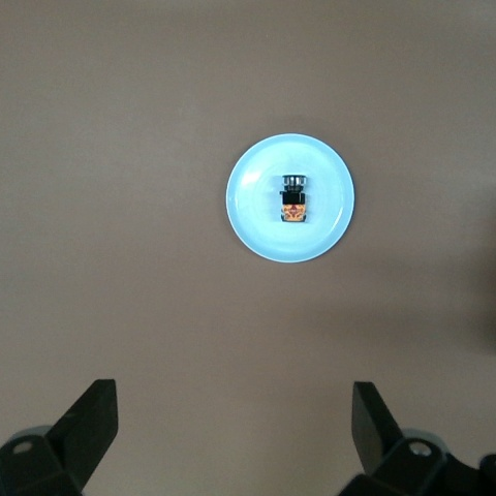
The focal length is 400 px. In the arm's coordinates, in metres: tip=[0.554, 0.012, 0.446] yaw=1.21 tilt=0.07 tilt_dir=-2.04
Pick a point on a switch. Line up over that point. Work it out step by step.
Switch: pixel (292, 205)
Going straight down, the gripper lands at: (274, 269)
Gap right in the image ≈ 0.029 m
Gap up in the image ≈ 0.095 m
Image right, in the arm's axes = (cos(yaw), sin(yaw)) = (cos(1.21), sin(1.21)) = (0.353, 0.936)
Image up, in the arm's axes = (-sin(yaw), cos(yaw)) = (-0.936, 0.353)
Move = gap right × image right + gap up × image up = 0.029 × (0.353, 0.936) + 0.095 × (-0.936, 0.353) = (-0.079, 0.061) m
New position = tip + move = (0.554, 0.012) + (-0.079, 0.061) = (0.475, 0.073) m
Length of the move = √((-0.079)² + 0.061²) = 0.100 m
Already lined up (within 0.02 m)? 0.100 ≥ 0.02, so no
